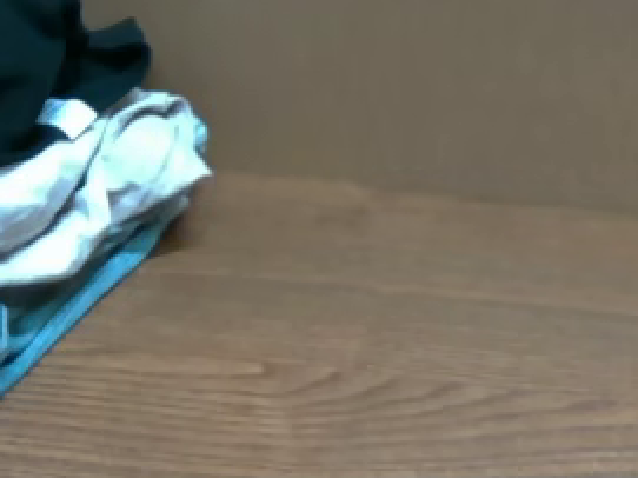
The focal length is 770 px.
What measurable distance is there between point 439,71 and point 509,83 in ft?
0.17

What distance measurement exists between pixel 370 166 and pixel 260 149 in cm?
8.7

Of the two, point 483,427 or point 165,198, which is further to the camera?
point 165,198

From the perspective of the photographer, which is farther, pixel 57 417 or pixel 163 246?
pixel 163 246

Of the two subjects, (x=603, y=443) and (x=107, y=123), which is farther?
(x=107, y=123)

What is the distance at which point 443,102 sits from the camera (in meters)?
0.58

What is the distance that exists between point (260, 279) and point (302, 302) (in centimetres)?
3.8

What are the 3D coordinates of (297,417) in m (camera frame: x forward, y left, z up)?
(0.368, 0.009, -0.086)

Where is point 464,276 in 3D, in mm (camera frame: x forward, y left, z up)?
(493, -96, -25)

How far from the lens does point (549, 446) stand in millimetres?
349

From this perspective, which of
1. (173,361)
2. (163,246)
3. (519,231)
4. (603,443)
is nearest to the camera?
(603,443)

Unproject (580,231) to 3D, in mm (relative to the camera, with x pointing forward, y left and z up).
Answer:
(561, -199, 6)

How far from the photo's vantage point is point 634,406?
376mm

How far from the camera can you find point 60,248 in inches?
16.24

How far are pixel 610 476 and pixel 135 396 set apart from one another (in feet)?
0.75

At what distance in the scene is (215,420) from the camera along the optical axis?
366 mm

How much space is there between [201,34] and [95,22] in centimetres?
7.6

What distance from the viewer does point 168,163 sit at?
1.577 ft

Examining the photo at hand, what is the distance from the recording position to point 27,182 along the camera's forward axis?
1.324 feet

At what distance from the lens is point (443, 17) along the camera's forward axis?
1.790ft

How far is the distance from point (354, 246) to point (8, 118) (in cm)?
22.2

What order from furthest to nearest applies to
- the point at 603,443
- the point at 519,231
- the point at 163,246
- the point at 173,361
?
the point at 519,231 → the point at 163,246 → the point at 173,361 → the point at 603,443

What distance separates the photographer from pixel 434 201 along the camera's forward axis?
23.59 inches
